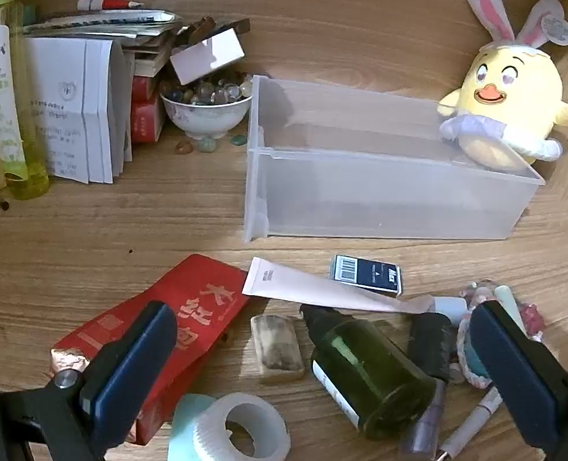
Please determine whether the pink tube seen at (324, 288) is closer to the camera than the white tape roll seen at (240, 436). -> No
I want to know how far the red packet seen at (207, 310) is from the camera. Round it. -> Roughly 19 cm
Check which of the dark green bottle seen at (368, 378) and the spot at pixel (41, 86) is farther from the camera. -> The spot at pixel (41, 86)
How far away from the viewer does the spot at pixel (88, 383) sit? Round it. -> Roughly 7 cm
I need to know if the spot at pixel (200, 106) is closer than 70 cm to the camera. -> Yes
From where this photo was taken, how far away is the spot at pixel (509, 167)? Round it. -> Roughly 30 cm
